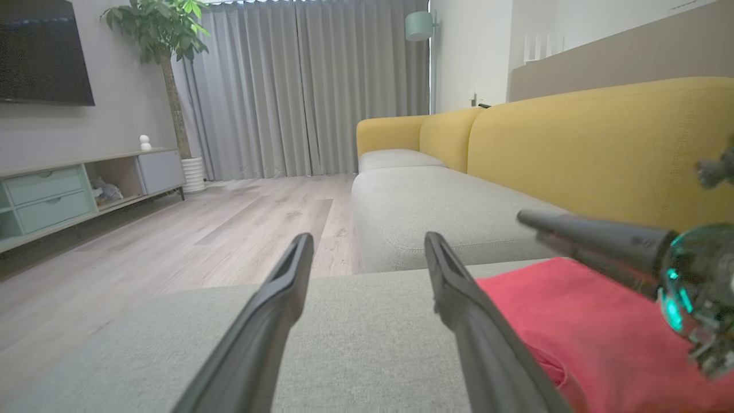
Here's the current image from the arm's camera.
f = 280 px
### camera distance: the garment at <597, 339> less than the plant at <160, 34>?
Yep.

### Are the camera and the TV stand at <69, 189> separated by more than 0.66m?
Yep.

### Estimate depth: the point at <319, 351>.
0.27m.

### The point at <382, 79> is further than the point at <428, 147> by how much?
0.96m.

